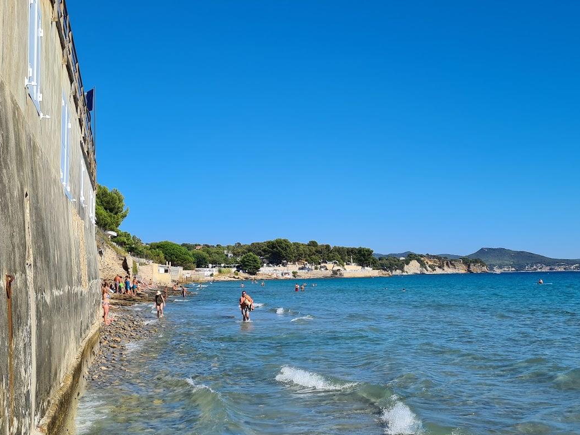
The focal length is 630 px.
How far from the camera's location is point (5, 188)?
15.8 feet

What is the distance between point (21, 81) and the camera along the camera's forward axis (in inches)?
251

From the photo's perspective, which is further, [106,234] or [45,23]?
[106,234]

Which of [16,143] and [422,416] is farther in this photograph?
[422,416]

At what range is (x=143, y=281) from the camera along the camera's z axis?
227ft

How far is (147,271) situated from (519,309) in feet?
151

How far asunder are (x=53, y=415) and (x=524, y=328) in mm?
26229

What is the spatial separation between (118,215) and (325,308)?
115 feet

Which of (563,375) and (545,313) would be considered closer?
(563,375)

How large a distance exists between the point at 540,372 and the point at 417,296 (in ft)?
184

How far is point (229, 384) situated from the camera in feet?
48.0

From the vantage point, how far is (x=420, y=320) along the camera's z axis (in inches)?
1368

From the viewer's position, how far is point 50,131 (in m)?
9.57

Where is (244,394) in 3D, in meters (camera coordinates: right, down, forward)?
(-0.96, 3.73, 13.38)

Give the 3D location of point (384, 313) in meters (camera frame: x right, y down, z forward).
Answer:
(6.17, 6.27, 41.06)

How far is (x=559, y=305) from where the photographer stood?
156 ft

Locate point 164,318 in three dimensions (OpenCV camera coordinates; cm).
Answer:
(-701, 563, 3562)

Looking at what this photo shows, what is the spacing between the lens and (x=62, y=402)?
24.5 feet

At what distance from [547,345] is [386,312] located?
20.6m

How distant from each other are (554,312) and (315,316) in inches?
609

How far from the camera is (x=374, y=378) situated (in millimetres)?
15272

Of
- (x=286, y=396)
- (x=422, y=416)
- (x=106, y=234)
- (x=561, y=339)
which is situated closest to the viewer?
(x=422, y=416)

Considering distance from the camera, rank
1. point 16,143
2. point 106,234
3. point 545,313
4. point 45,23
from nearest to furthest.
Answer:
point 16,143, point 45,23, point 545,313, point 106,234
